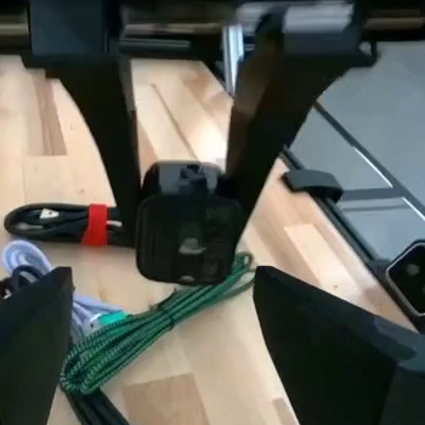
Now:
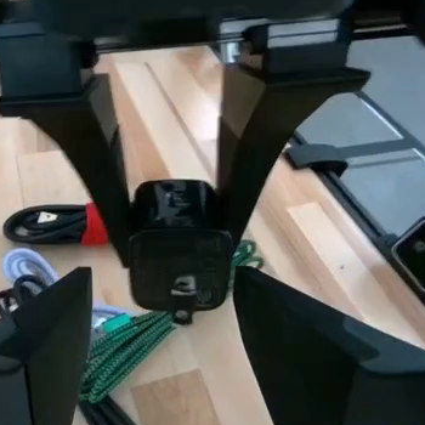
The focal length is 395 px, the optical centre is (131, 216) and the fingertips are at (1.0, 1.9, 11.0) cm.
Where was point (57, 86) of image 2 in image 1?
[86, 47]
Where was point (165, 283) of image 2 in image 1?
[173, 247]
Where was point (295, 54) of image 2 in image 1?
[309, 36]
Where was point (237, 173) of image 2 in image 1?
[247, 149]
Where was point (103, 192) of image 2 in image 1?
[116, 165]
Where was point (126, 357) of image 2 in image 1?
[122, 351]
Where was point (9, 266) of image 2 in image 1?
[7, 257]
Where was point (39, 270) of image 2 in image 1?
[36, 262]
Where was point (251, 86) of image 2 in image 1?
[266, 65]
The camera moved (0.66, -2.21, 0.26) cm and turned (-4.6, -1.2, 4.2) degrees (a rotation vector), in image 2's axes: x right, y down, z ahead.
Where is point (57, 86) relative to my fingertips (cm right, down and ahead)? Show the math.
In image 1: (86, 47)
Lens distortion: small
Corrected for the turn = (86, 47) rotated by (4.6, 1.2, -4.2) degrees = (79, 12)
Disparity in y = 12 - 86 = -74 px
Pixels from centre = 12 - 216 = -204 px
Depth = (focal length * move down - pixels from centre * move ahead) / disparity = (395 * (-2.21) - (-204) * 0.26) / (-74) = (-872.95 - (-53.04)) / (-74) = -819.91 / (-74) = 11.1 cm
Right of the camera = (x - centre x) * depth / focal length = (57 - 131) * 11.1 / 395 = -2.1 cm
Down from the camera = (y - centre y) * depth / focal length = (86 - 216) * 11.1 / 395 = -3.7 cm
Offset = (right, down, depth) - fingertips = (-2.1, -3.7, 11.1) - (1.0, 1.9, 11.0) = (-3.1, -5.6, 0.1) cm
Between the fingers? no
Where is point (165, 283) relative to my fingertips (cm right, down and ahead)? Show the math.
In image 1: (173, 247)
Lens distortion: small
Corrected for the turn = (173, 247) rotated by (4.6, 1.2, -4.2) degrees = (182, 212)
Disparity in y = 212 - 283 = -71 px
Pixels from centre = 212 - 216 = -4 px
Depth = (focal length * move down - pixels from centre * move ahead) / disparity = (395 * (-2.21) - (-4) * 0.26) / (-71) = (-872.95 - (-1.04)) / (-71) = -871.91 / (-71) = 12.3 cm
Right of the camera = (x - centre x) * depth / focal length = (165 - 131) * 12.3 / 395 = 1.1 cm
Down from the camera = (y - centre y) * depth / focal length = (283 - 216) * 12.3 / 395 = 2.1 cm
Offset = (right, down, depth) - fingertips = (1.1, 2.1, 12.3) - (1.0, 1.9, 11.0) = (0.1, 0.2, 1.3) cm
Between the fingers? maybe
